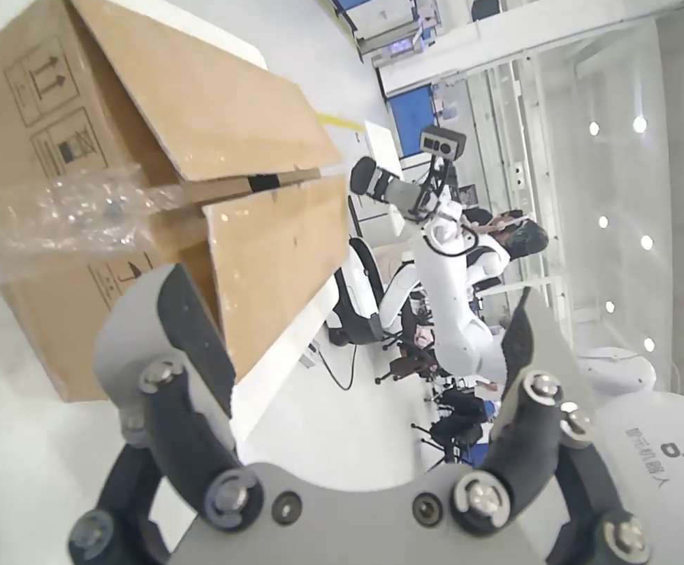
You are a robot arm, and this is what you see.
In this image, the depth of the box near (63, 205) is roughly 7.1 inches.
Between the surface at (364, 310) and the surface at (588, 247), the nearer to the camera turns out to be the surface at (364, 310).
The distance between the lens and the surface at (669, 186) is 211.6 inches.
When the surface at (154, 317) and the surface at (175, 101) are compared by distance to the camera, the closer is the surface at (154, 317).
The real-world distance between the box near (63, 205) and the surface at (145, 99) is approximately 2.9 inches.
distance from the surface at (364, 310) to the surface at (175, 101) is roughly 76.4 inches
